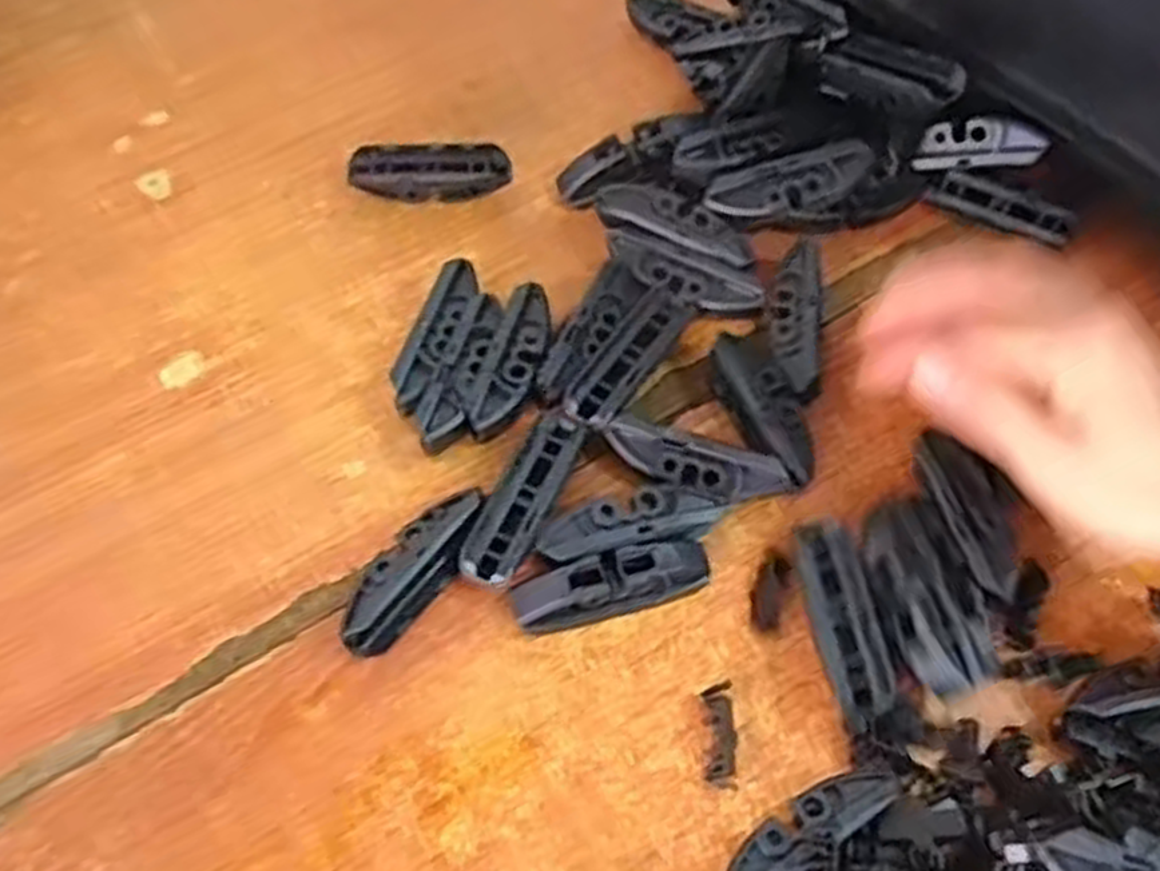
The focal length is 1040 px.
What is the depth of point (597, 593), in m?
0.367
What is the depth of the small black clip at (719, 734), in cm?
35.9
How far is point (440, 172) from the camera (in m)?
0.466
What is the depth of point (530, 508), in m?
0.387
